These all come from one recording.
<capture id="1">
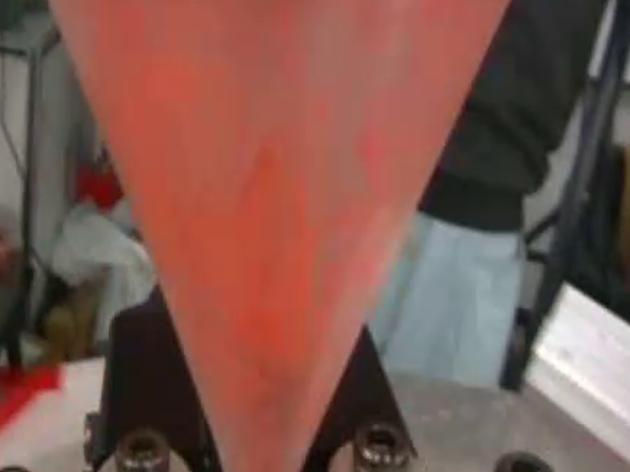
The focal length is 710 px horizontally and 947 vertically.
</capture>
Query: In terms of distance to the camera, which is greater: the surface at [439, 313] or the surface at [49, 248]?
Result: the surface at [49, 248]
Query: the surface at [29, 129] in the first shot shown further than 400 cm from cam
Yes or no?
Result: no
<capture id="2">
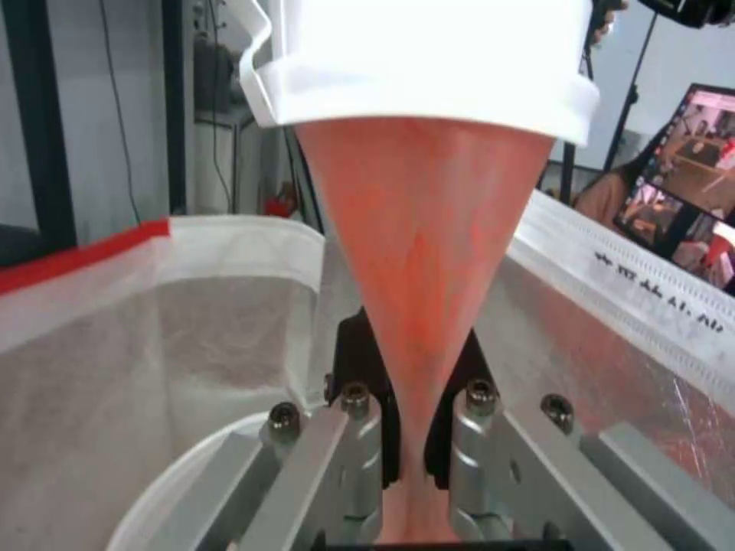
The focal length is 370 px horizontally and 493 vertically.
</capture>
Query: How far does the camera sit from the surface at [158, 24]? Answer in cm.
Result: 102.5 cm
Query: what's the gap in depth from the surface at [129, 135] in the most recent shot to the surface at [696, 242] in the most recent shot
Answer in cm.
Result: 15.1 cm
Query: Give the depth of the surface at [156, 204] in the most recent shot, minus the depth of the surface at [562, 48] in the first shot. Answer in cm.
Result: 25.9 cm
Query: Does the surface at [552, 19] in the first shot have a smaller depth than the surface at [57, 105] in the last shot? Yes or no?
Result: no
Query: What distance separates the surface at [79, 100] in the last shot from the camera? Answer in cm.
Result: 80.3 cm
